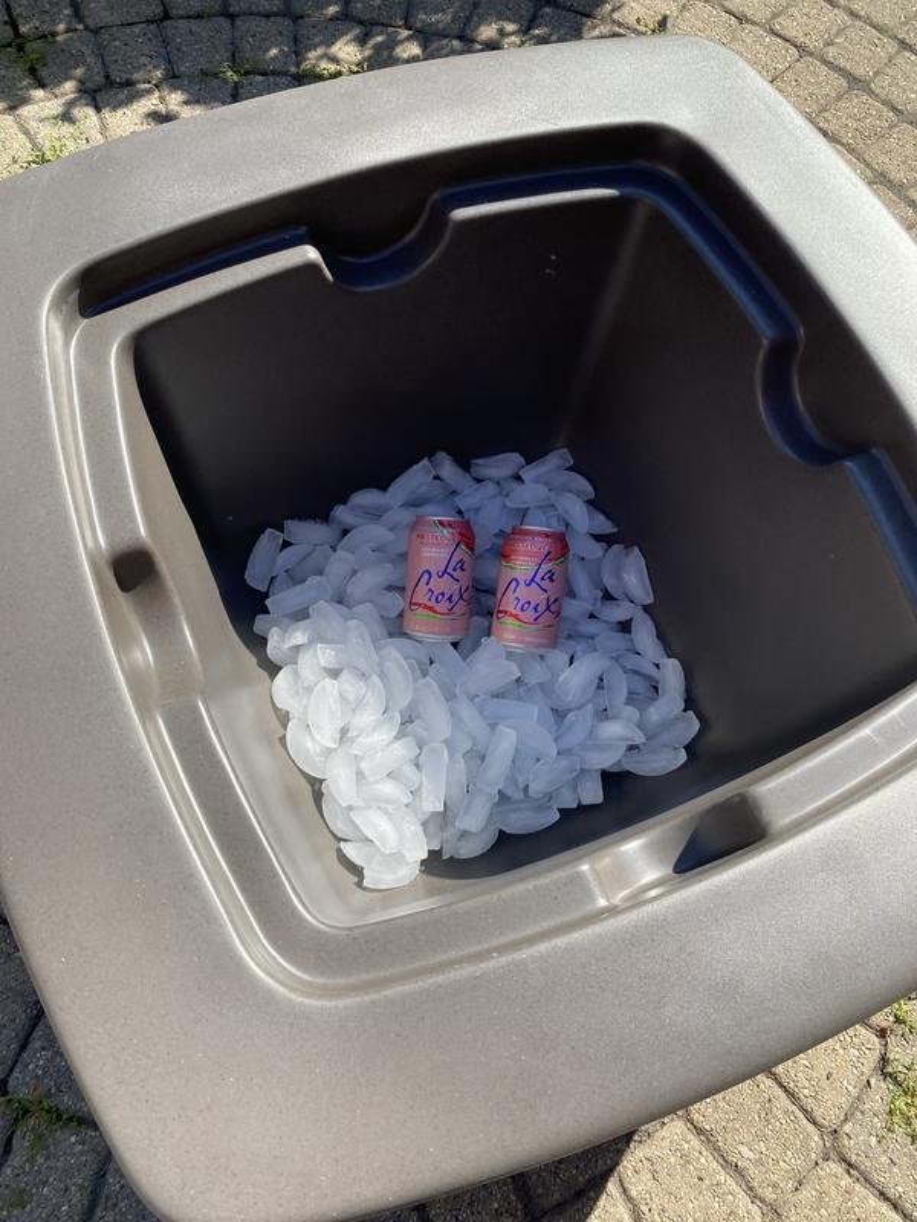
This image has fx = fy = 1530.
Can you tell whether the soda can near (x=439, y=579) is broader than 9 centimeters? no
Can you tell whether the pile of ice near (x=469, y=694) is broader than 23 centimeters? yes
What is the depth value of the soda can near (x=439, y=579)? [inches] It's 57.5 inches away.
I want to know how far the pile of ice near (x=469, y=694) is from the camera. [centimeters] It's roughly 148.5 centimeters from the lens.
